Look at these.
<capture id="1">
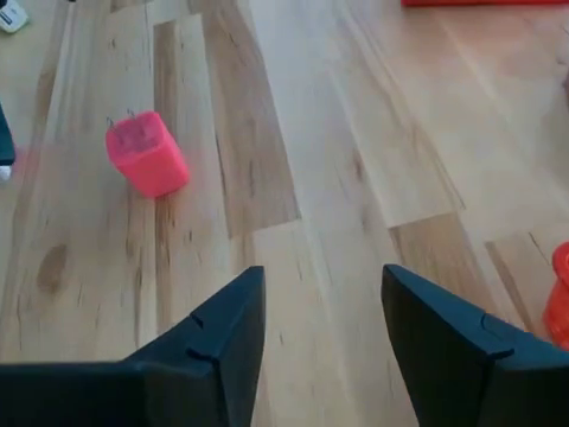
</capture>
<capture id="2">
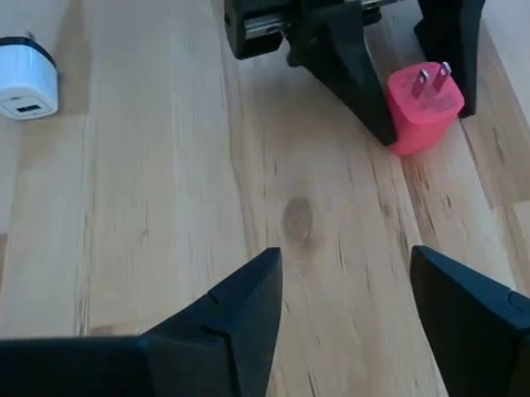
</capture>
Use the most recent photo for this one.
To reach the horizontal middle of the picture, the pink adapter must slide left.
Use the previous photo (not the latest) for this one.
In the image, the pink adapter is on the left.
